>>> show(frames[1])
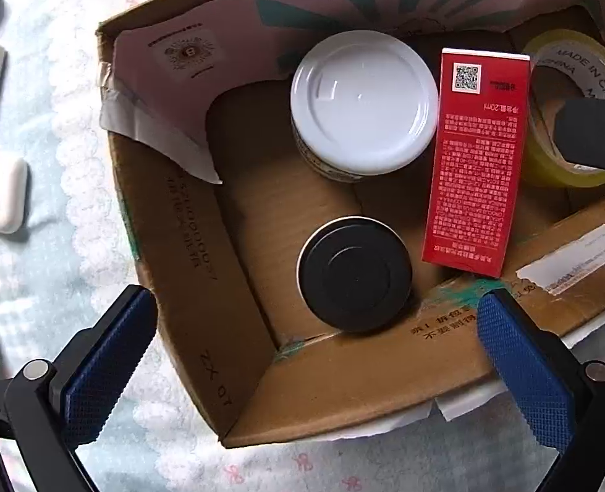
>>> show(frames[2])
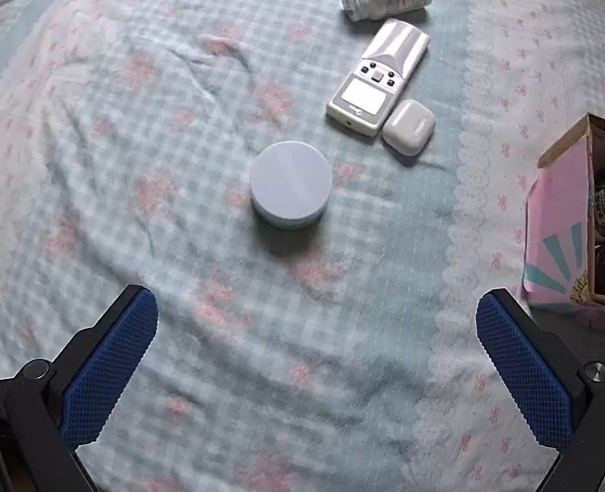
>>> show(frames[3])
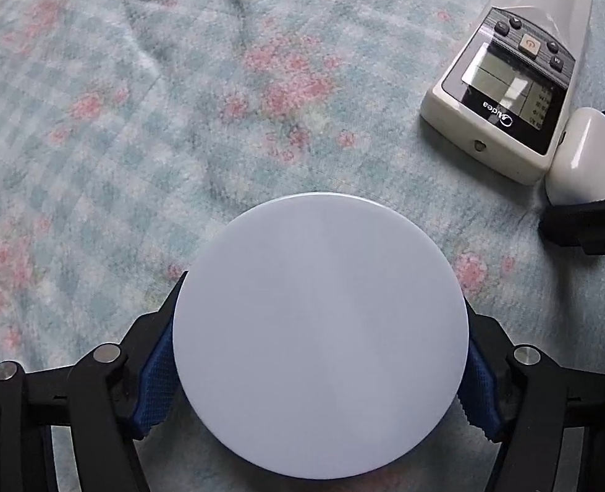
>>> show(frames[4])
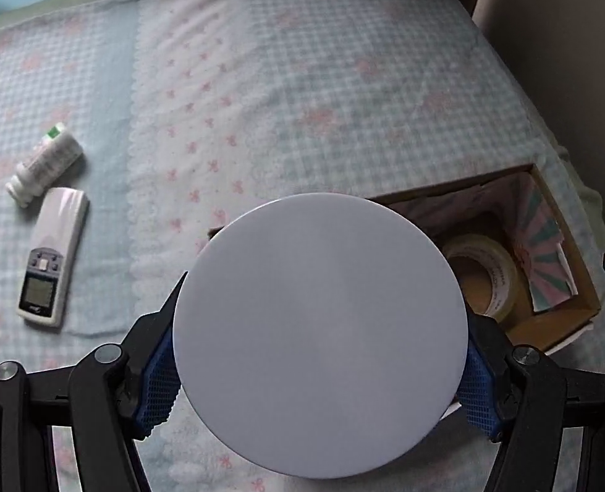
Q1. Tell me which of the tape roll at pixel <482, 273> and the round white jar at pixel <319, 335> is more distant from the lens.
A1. tape roll

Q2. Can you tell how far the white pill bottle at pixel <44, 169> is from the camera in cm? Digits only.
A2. 36.0

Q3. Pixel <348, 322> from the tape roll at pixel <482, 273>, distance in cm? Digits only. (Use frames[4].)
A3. 35.7

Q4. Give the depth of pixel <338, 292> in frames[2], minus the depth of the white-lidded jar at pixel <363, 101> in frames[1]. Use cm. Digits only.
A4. 17.2

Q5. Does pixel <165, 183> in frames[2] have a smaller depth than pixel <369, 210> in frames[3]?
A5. no

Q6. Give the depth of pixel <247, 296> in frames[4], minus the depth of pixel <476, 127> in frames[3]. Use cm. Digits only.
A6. -4.0

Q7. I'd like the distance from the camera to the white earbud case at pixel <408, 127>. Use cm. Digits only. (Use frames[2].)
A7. 34.7

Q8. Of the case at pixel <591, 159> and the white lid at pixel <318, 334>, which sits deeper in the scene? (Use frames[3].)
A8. case

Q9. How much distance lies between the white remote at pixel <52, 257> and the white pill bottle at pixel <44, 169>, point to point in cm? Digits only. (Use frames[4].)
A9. 10.4

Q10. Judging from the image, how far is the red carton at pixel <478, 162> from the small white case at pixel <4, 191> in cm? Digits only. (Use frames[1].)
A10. 29.9

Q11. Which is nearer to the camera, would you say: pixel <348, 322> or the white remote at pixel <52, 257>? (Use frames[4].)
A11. pixel <348, 322>

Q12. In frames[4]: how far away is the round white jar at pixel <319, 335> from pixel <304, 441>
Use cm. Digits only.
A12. 2.5

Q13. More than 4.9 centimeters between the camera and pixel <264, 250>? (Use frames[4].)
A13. yes

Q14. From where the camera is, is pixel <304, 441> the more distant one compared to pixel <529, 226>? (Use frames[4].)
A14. no

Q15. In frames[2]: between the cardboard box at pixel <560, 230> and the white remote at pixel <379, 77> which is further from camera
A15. white remote

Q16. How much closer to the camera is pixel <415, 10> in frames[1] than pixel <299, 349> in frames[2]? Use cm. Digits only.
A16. 15.0

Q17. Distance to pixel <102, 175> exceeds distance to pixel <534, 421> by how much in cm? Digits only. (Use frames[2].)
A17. 27.0

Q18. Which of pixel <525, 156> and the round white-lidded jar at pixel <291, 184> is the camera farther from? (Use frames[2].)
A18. pixel <525, 156>

